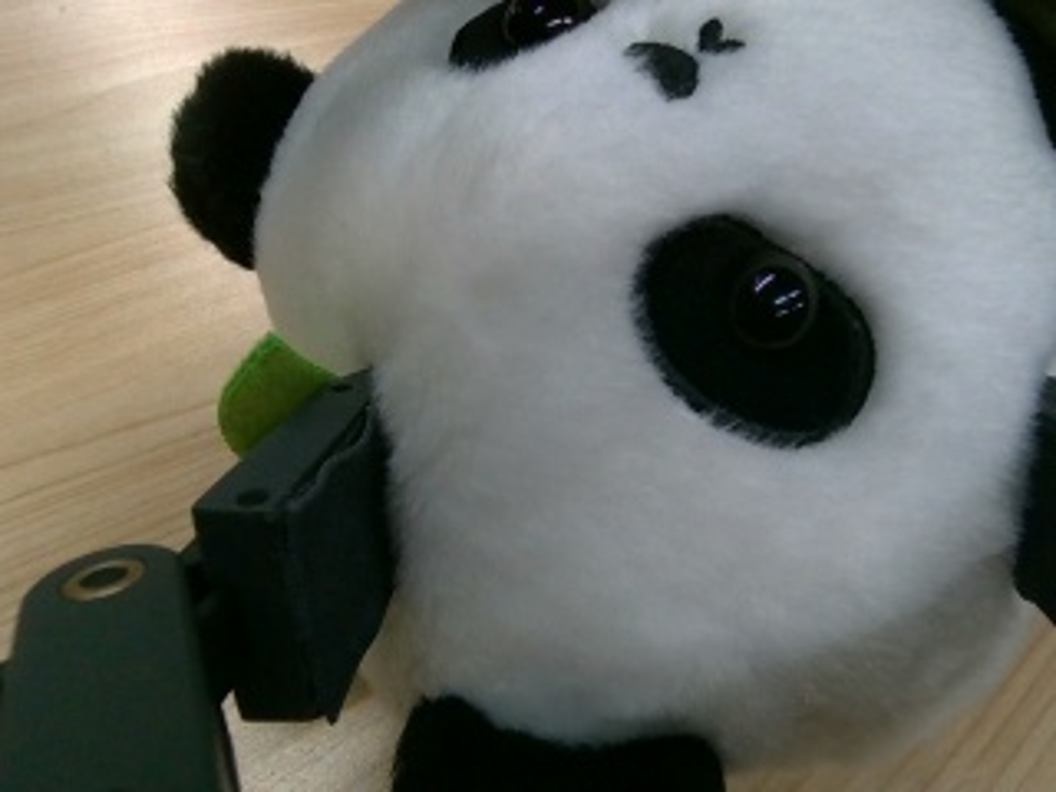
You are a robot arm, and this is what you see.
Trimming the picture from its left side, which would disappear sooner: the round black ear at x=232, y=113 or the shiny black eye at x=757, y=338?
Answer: the round black ear
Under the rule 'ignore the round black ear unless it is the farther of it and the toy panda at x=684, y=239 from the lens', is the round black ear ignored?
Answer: no
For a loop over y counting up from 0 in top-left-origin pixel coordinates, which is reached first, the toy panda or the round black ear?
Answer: the round black ear
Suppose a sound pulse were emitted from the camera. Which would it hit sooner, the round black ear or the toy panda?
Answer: the toy panda
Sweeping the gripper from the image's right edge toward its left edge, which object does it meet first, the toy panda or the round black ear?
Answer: the toy panda
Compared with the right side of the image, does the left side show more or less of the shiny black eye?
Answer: less
